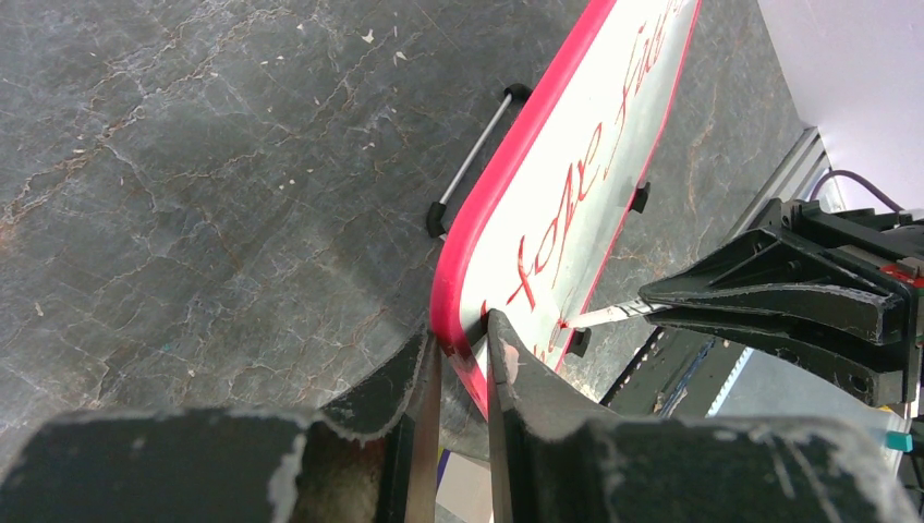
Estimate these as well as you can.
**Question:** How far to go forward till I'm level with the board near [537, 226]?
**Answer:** Estimated 2.8 cm.

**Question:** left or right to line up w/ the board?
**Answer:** For the board, it's right.

